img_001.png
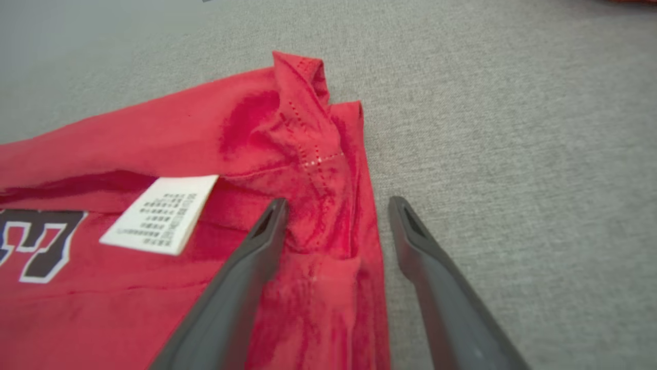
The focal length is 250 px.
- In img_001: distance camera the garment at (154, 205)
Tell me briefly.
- It's 9.0 centimetres away.
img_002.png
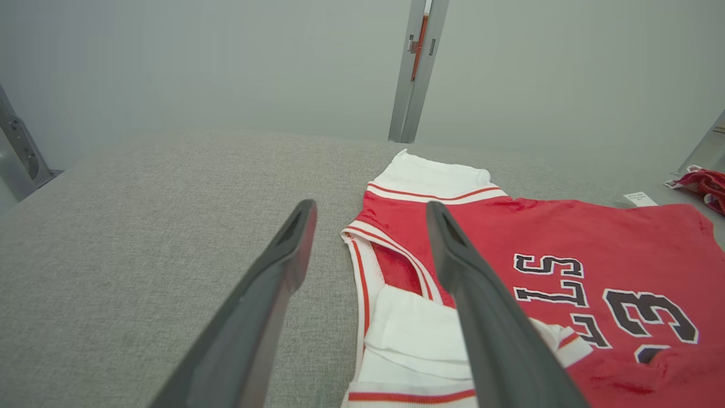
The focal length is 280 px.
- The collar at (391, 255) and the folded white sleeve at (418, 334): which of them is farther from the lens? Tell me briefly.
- I'd go with the collar.
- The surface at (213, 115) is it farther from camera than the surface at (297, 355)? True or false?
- true
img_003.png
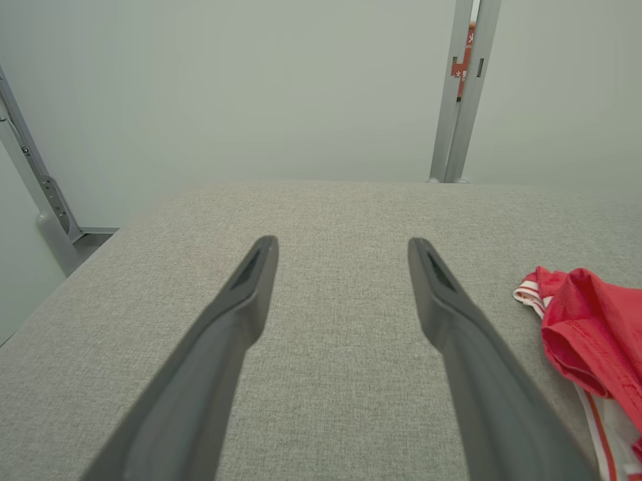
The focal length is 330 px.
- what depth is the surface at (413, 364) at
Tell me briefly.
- Approximately 22.5 centimetres.
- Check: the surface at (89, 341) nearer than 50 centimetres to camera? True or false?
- true
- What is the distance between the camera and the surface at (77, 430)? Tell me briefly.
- Approximately 20.6 centimetres.
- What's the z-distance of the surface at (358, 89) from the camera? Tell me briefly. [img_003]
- Maybe 67.9 centimetres.
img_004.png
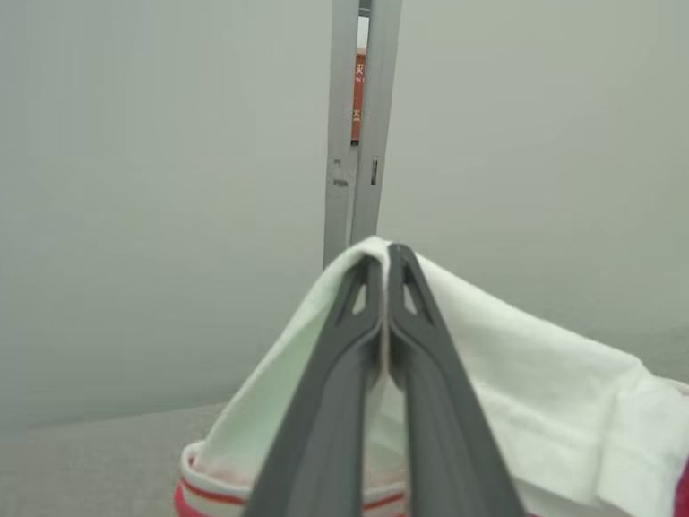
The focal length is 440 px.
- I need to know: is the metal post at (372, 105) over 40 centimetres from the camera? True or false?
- true
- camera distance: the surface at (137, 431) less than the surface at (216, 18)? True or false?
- true
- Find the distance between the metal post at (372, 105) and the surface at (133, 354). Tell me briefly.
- I get 49.9 centimetres.
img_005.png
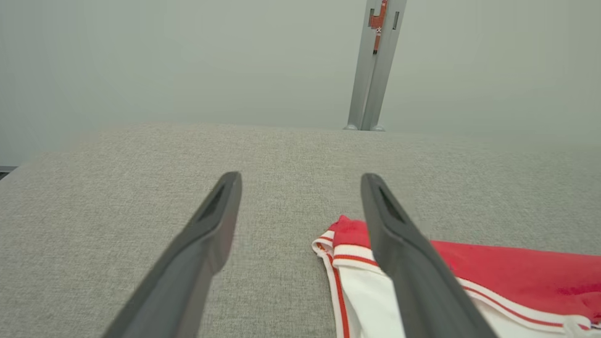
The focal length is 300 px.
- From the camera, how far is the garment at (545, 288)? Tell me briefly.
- Roughly 20.9 centimetres from the viewpoint.
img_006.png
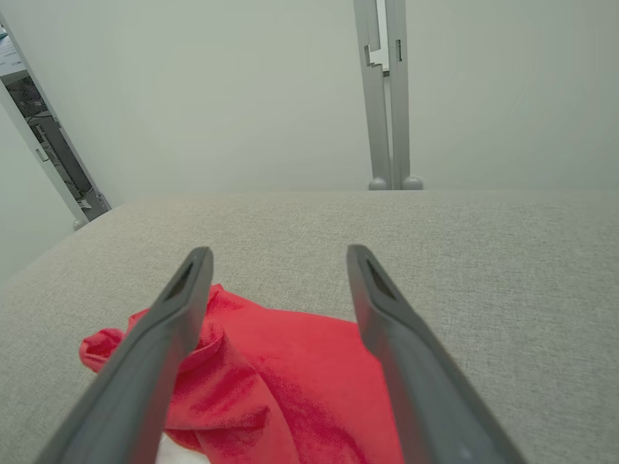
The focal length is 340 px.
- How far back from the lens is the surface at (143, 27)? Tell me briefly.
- It's about 73.2 centimetres away.
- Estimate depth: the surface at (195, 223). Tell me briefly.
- That's 45.9 centimetres.
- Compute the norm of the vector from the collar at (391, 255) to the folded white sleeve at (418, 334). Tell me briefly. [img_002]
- About 7.3 centimetres.
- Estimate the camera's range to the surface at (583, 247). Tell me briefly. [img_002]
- Roughly 27.2 centimetres.
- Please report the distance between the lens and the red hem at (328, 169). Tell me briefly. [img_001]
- That's 9.8 centimetres.
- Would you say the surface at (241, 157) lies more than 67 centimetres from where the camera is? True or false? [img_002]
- false
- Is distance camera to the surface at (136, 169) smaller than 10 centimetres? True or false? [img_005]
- false
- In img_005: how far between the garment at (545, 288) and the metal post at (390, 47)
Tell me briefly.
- The distance is about 57.9 centimetres.
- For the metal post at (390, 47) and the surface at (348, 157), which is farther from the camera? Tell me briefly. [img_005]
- That would be the metal post at (390, 47).
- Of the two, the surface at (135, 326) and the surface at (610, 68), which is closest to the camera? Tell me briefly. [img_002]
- Closer: the surface at (135, 326)
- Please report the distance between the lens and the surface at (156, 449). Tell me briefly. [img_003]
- It's roughly 5.3 centimetres from the lens.
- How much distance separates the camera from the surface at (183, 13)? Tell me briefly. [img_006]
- The surface at (183, 13) sits about 68.4 centimetres away.
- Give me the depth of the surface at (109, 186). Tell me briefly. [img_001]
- 11.7 centimetres, roughly.
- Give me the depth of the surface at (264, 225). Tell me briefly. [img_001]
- Around 9.0 centimetres.
